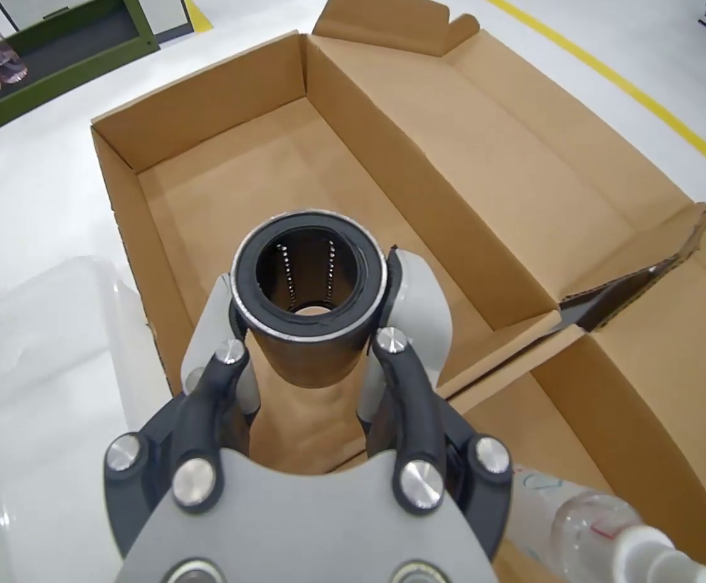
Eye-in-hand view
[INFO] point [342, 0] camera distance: 254 millimeters.
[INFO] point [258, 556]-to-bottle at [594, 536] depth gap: 60 millimeters.
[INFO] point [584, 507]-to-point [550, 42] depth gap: 1246 millimeters.
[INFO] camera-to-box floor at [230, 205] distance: 272 millimeters.
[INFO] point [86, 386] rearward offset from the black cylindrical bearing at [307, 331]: 124 millimeters.
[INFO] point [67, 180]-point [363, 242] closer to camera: Point [363, 242].
